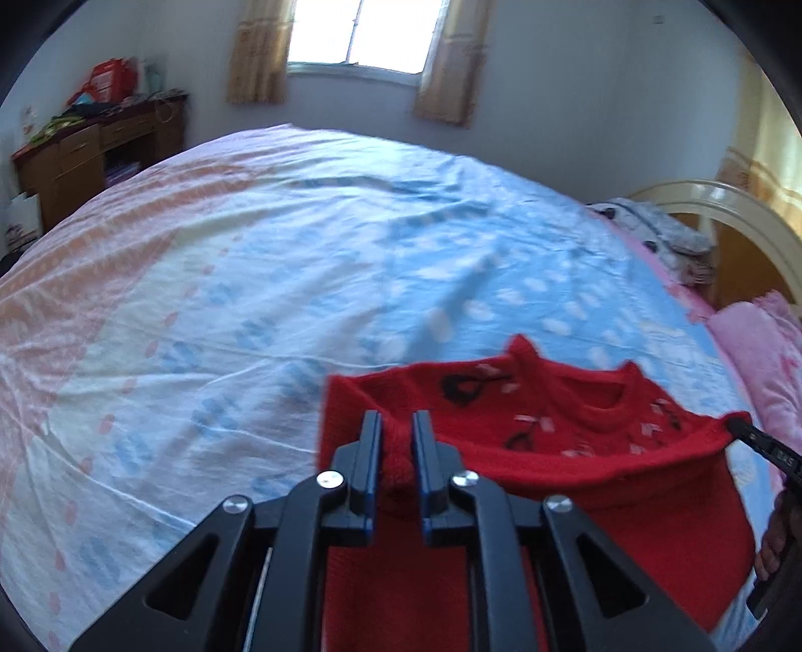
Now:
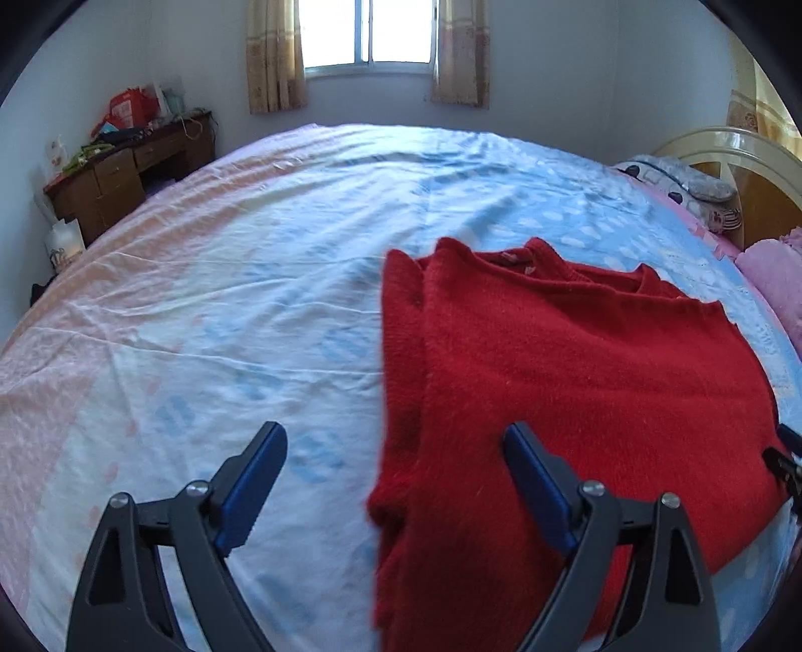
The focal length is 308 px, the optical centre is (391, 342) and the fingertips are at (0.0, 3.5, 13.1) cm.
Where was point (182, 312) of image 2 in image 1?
[92, 402]
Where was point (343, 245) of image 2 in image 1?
[282, 324]
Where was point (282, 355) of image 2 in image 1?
[203, 506]
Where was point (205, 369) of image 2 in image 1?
[119, 511]
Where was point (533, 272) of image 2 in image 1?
[514, 390]
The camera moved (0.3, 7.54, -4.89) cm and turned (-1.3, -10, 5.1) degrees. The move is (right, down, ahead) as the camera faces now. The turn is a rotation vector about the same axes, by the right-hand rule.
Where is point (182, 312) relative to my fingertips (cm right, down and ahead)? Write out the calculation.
Match in image 1: (92, 402)
Lens distortion: too large to triangulate
Estimated depth ≈ 20.0 cm
Right of the camera ≈ -16.4 cm
Down from the camera ≈ -2.4 cm
Offset = (right, down, depth) − fingertips = (-16.4, -2.4, 20.0) − (0.0, 3.5, 13.1) = (-16.4, -5.9, 6.9) cm
Between the fingers? no
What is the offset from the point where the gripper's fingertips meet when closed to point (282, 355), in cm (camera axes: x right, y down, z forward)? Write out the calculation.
Match in image 1: (203, 506)
Lens distortion: too large to triangulate
Estimated depth ≈ 17.4 cm
Right of the camera ≈ -6.4 cm
Down from the camera ≈ 0.7 cm
Offset = (right, down, depth) − fingertips = (-6.4, 0.7, 17.4) − (0.0, 3.5, 13.1) = (-6.4, -2.8, 4.3) cm
Between the fingers? no
